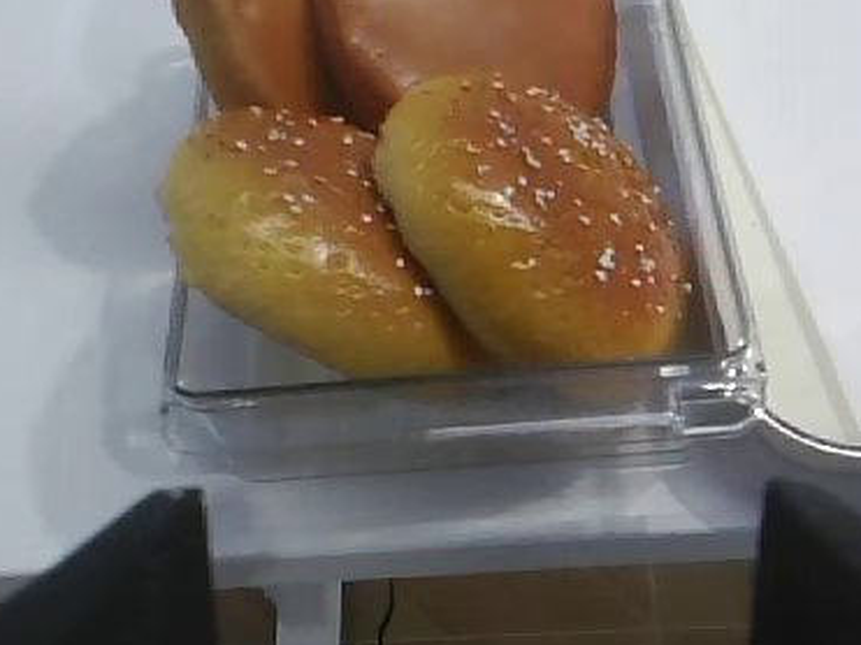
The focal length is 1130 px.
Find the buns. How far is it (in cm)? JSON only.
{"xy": [423, 191], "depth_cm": 24.7}
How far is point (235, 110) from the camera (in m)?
0.271
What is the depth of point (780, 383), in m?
0.293
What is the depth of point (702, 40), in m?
0.374
